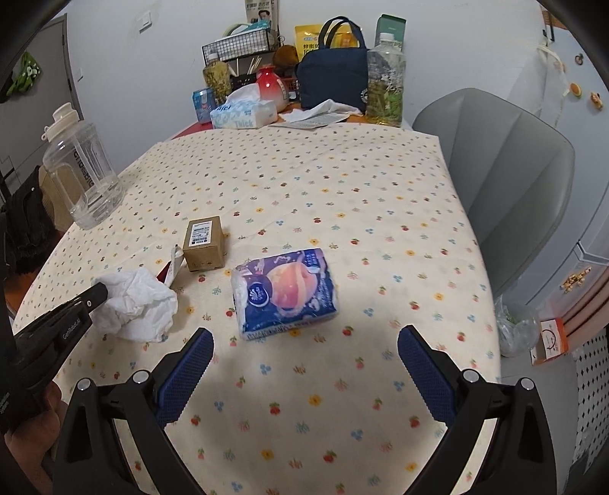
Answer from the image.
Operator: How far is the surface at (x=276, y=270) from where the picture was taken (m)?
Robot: About 0.168 m from the camera.
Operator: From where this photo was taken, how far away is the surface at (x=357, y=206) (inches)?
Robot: The depth is 9.7 in.
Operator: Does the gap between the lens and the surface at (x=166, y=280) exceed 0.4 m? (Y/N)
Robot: N.
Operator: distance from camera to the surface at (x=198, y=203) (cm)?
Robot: It's roughly 27.4 cm from the lens.
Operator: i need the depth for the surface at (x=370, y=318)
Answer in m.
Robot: About 0.162 m from the camera.
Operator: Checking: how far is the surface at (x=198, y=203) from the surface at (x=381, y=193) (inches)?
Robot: It's about 9.1 in.
